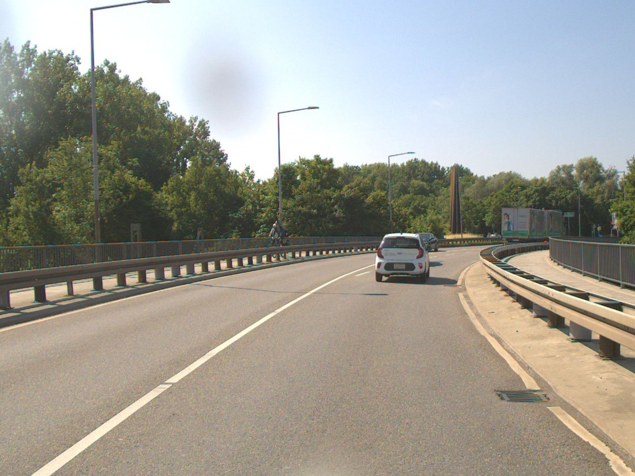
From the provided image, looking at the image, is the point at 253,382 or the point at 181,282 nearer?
the point at 253,382

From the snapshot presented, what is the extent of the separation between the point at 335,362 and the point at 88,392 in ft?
8.96

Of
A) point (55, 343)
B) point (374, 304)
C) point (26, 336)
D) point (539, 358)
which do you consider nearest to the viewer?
point (539, 358)

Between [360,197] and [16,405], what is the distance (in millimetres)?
66737

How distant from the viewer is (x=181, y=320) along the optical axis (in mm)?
11855

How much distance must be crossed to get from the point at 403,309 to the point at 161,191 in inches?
2690

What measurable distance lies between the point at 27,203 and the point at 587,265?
57727 mm

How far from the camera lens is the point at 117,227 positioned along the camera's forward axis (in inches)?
2898

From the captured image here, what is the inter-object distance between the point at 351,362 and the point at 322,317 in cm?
433

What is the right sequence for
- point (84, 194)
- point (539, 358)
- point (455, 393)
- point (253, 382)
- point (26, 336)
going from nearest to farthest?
point (455, 393) → point (253, 382) → point (539, 358) → point (26, 336) → point (84, 194)

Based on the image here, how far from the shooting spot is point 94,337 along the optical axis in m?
9.99

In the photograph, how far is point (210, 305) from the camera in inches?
560

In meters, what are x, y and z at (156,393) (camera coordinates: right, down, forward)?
(-1.49, 1.37, 6.55)

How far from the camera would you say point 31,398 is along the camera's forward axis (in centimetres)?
638

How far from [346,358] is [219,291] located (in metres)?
9.61

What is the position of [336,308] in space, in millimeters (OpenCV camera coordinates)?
(371, 1332, 13774)

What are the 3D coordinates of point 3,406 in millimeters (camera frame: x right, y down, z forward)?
(-2702, 1383, 6147)

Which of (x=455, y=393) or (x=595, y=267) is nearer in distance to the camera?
(x=455, y=393)

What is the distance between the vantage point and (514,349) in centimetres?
900

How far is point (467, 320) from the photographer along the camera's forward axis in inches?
469

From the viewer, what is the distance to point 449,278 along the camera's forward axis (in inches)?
919

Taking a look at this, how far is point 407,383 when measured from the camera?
699 centimetres

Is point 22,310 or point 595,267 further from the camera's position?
point 595,267
